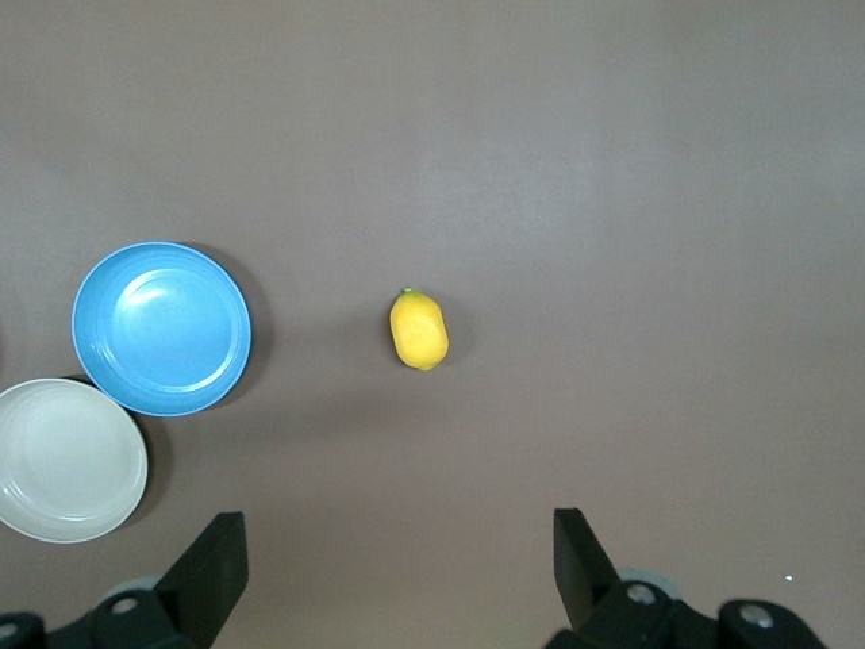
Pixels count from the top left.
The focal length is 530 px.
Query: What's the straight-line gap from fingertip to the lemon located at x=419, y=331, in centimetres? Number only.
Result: 39.6
